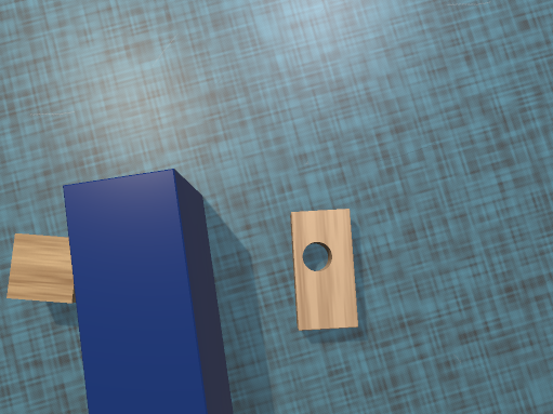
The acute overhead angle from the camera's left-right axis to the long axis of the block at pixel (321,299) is 87°.
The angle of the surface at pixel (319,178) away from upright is 90°.
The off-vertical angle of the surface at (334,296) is 90°.
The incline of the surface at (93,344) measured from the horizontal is 0°.
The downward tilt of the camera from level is 82°.
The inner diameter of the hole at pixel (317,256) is 2.2 centimetres.
